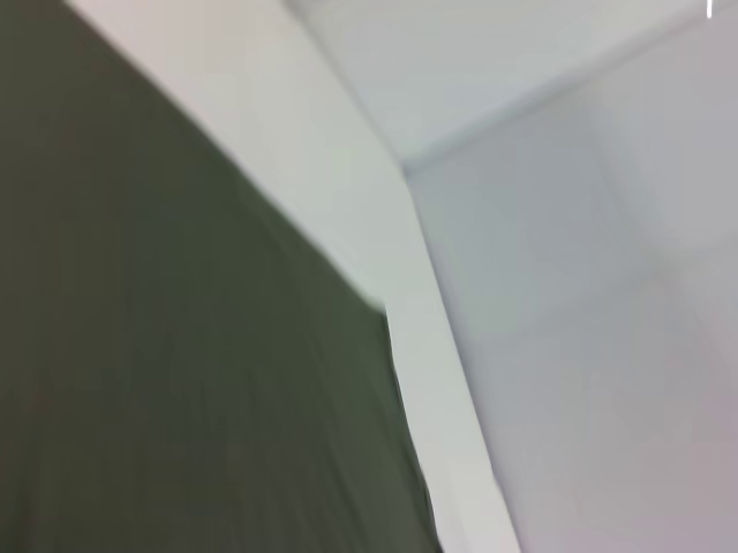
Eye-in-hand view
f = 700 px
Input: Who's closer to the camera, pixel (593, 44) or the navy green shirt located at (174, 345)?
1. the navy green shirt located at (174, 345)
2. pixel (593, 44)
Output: 1
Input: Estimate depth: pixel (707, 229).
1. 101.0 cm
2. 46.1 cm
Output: 1
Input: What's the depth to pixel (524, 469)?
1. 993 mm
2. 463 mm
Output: 1
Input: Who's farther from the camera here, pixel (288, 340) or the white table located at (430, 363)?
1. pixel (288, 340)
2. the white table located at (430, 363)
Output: 2
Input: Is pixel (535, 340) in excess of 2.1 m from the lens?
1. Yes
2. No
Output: 2
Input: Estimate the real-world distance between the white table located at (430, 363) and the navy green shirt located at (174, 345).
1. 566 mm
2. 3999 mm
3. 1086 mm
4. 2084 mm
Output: 1
